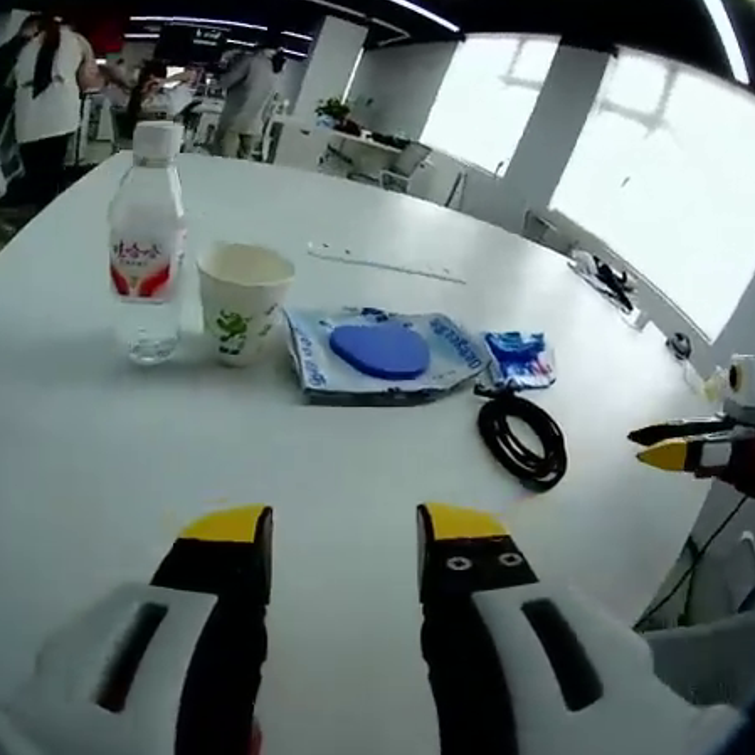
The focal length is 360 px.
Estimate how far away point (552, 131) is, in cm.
225.1
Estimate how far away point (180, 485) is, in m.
0.19
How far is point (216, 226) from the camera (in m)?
0.48
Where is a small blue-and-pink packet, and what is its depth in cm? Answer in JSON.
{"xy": [520, 355], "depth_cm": 41.9}
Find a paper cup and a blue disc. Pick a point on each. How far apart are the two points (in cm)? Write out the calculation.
Paper cup: at (242, 301), depth ≈ 23.5 cm
Blue disc: at (382, 353), depth ≈ 33.4 cm
Difference across the image ≈ 11.1 cm
Depth difference = 33.4 - 23.5 = 9.9 cm
Distance = sqrt(difference across the image^2 + depth difference^2) = sqrt(11.1^2 + 9.9^2) = 14.9 cm
